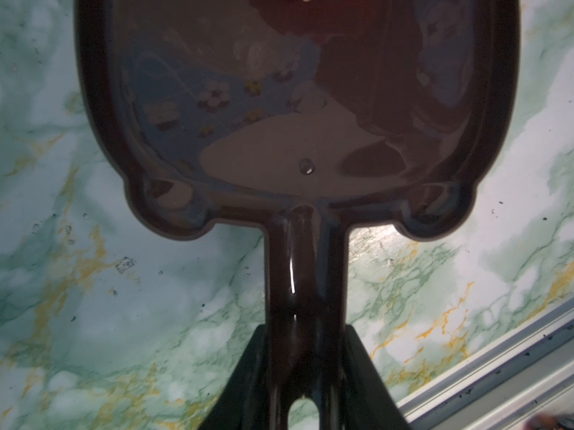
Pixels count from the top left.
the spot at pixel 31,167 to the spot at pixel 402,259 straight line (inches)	7.6
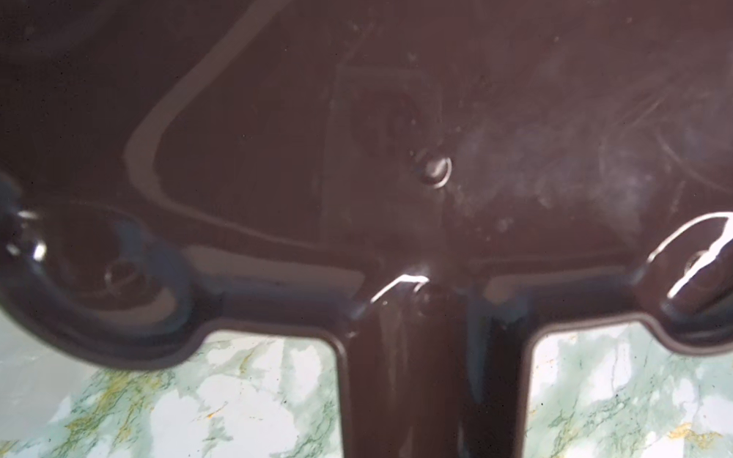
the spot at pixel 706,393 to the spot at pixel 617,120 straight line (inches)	14.9
